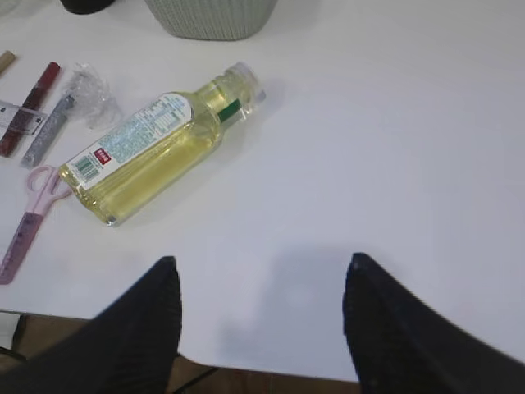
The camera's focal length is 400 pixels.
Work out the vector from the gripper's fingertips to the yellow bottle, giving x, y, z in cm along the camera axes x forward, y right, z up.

(23.7, -9.1, 5.6)

